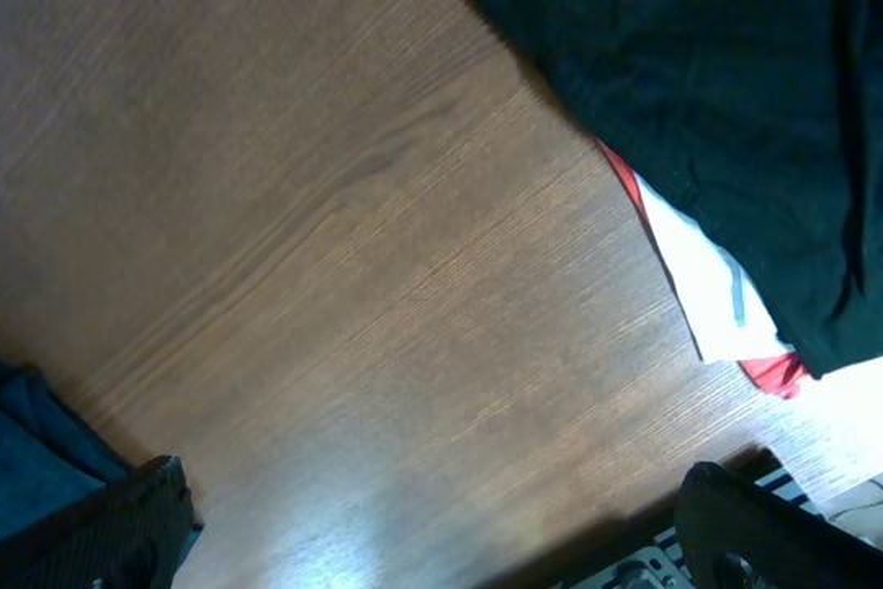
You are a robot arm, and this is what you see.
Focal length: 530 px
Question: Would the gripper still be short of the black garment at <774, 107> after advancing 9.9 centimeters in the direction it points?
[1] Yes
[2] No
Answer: 1

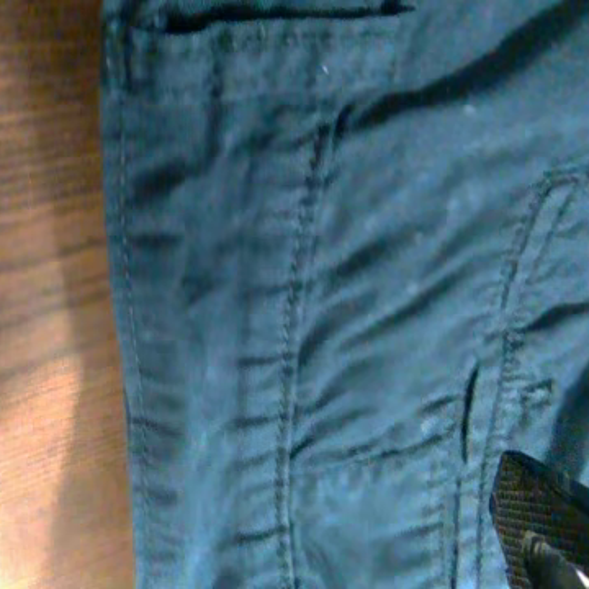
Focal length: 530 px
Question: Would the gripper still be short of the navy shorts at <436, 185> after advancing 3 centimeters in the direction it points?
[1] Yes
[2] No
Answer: 1

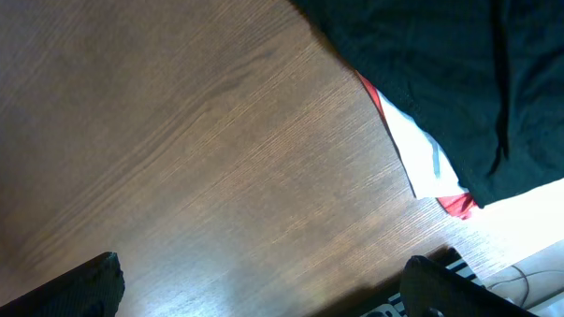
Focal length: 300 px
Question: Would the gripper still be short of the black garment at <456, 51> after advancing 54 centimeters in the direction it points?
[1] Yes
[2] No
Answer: 2

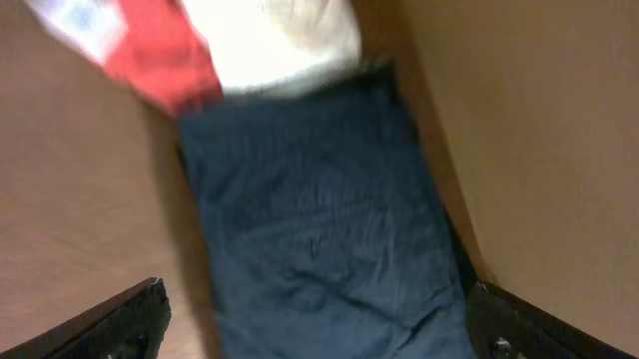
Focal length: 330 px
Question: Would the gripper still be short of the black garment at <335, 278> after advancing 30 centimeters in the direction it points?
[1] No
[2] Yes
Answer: 1

